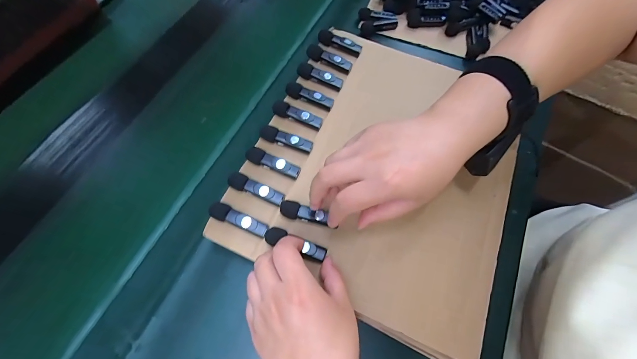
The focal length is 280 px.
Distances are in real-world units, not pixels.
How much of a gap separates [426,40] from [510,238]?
1.133 ft

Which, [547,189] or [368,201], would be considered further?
[547,189]

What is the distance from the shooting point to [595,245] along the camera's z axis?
227 mm

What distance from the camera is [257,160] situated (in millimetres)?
325

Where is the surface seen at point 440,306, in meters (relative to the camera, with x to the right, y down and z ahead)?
(0.125, 0.130, 0.290)

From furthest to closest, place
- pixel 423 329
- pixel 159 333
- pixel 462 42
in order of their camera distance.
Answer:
pixel 462 42
pixel 159 333
pixel 423 329

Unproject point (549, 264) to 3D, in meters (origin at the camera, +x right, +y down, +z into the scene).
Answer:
(0.258, 0.095, 0.315)

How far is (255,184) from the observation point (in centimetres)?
31.1

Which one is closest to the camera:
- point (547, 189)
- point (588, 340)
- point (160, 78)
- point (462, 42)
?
point (588, 340)

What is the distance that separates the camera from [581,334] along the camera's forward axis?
0.208m

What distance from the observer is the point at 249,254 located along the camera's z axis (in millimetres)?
293

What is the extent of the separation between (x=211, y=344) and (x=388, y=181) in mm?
254

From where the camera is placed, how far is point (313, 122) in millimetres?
352

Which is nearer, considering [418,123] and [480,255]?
[418,123]

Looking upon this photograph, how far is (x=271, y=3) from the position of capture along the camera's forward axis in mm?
684

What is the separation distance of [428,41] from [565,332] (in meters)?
0.444

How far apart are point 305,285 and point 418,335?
13.5 cm

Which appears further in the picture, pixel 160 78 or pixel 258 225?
pixel 160 78

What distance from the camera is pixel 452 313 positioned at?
288 millimetres

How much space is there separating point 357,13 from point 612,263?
0.496 meters

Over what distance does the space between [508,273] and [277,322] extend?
0.289 metres

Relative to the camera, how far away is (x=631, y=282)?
0.195 meters

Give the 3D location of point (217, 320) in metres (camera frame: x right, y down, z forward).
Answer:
(-0.110, 0.155, 0.310)
